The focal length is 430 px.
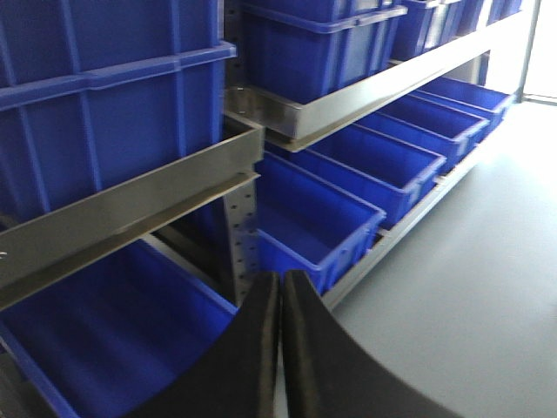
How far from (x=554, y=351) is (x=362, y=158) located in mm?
946

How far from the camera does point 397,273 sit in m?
1.680

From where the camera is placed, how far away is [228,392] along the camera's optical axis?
6.4 cm

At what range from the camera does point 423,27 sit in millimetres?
1190

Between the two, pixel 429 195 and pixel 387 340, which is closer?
pixel 387 340

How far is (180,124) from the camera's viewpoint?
62.9 centimetres

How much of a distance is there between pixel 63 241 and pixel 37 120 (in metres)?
0.157

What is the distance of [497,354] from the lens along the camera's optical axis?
1.313 m

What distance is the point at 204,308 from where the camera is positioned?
977mm

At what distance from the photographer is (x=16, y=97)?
0.440 m

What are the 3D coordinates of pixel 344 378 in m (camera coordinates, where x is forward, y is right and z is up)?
(0.068, 0.010, -0.029)

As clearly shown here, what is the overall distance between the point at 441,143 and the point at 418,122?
1.337 ft

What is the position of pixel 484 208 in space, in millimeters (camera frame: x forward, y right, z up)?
(2072, 984, -63)

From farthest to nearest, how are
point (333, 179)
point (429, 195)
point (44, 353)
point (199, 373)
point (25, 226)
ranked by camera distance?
point (429, 195)
point (333, 179)
point (44, 353)
point (25, 226)
point (199, 373)

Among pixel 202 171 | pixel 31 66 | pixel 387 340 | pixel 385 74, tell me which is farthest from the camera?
pixel 387 340

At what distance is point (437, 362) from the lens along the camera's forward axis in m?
1.299

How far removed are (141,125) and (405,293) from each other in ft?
4.157

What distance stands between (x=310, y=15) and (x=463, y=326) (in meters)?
1.118

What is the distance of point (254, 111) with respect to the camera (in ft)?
3.021

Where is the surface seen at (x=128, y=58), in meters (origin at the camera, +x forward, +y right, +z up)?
(0.535, -0.185, 0.169)

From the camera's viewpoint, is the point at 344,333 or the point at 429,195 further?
the point at 429,195

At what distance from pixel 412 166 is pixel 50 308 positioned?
4.334 ft

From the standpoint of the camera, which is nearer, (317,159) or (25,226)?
(25,226)
